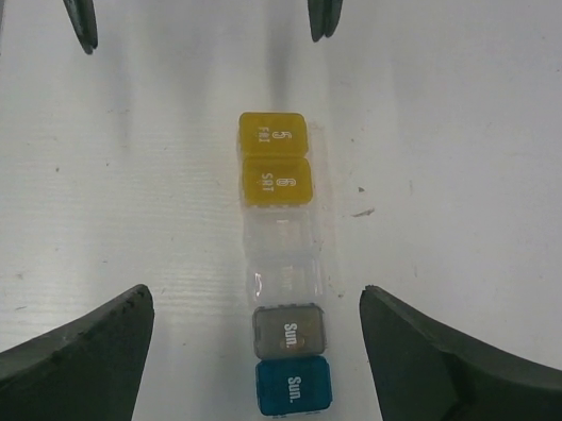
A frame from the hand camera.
Prompt: I need the approach-axis distance from the fingertips to the grey lid at <288, 331>. Use cm. A rough figure will do. Number only.
Response: 3

